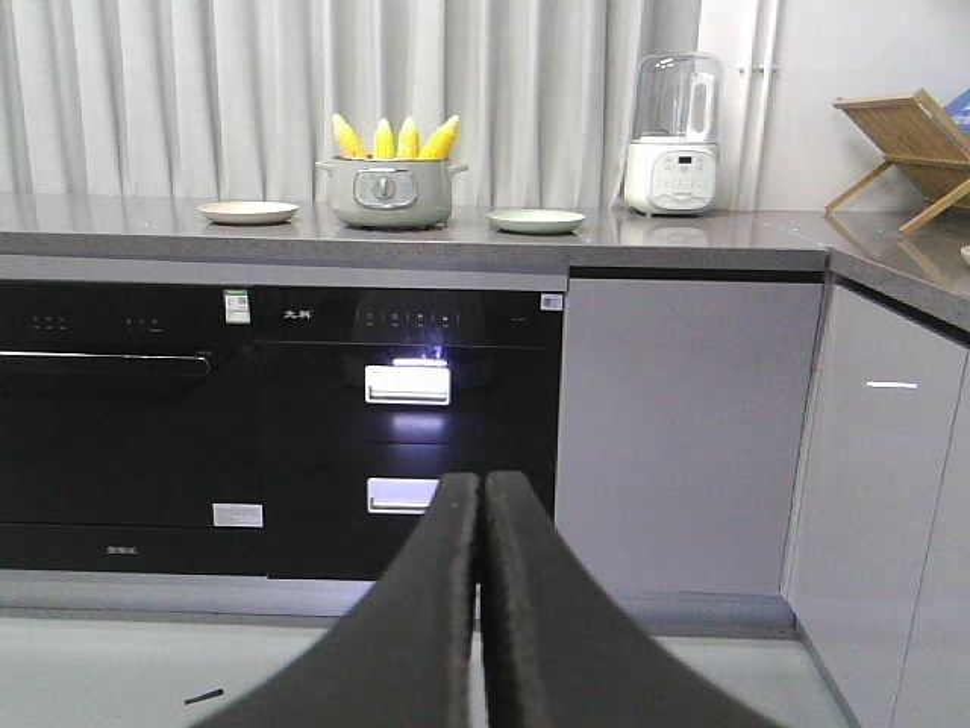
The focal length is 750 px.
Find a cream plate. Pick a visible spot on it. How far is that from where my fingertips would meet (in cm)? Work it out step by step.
Where the fingertips would meet: at (486, 527), depth: about 12.0 cm
Cream plate: at (247, 213), depth: about 148.6 cm
Forward = object depth - fingertip depth = 148.6 - 12.0 = 136.6 cm
Right of the fingertips: about -46.9 cm
Down from the fingertips: about -28.0 cm
Distance = sqrt(forward^2 + right^2 + down^2) = sqrt(136.6^2 + (-46.9)^2 + (-28.0)^2) = 147.1 cm
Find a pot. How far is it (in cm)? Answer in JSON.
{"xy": [388, 193], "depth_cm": 141.0}
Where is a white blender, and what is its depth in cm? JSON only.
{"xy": [672, 137], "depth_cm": 179.4}
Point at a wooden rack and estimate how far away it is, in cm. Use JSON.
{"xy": [908, 143], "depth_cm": 165.0}
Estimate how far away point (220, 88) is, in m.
1.891
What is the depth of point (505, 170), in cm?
199.5
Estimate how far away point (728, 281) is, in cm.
136.2
